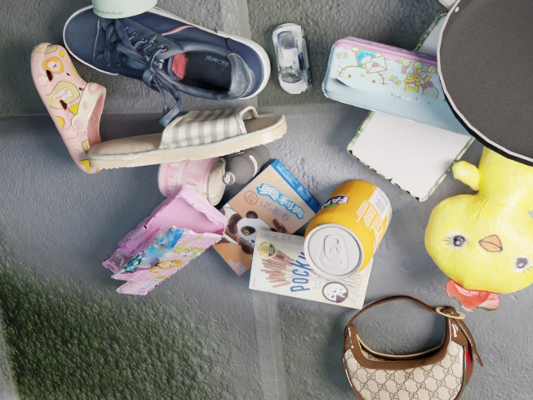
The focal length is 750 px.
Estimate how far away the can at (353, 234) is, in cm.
88.9
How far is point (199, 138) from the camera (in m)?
0.938
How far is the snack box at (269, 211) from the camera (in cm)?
99.9
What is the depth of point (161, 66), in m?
0.896
